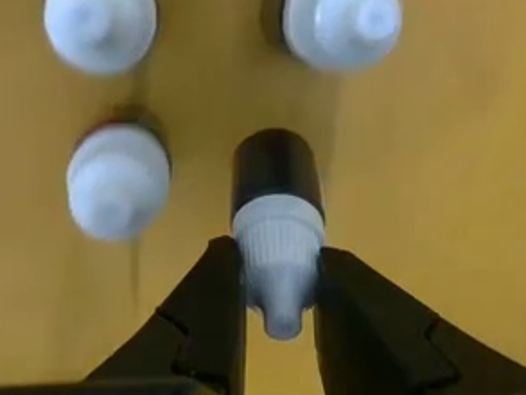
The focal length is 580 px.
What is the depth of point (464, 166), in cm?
14.2
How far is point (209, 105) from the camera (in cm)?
13.1
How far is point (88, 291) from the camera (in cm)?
14.0
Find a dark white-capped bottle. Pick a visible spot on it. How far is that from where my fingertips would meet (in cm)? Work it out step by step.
Where the fingertips would meet: at (286, 269), depth ≈ 11.0 cm
Dark white-capped bottle: at (275, 180), depth ≈ 11.2 cm
Ahead = object depth − fingertip depth = 11.2 − 11.0 = 0.2 cm
Right of the fingertips ≈ -0.2 cm
Down from the fingertips ≈ -1.7 cm
Distance = √(ahead² + right² + down²) = √(0.2² + (-0.2)² + (-1.7)²) = 1.7 cm
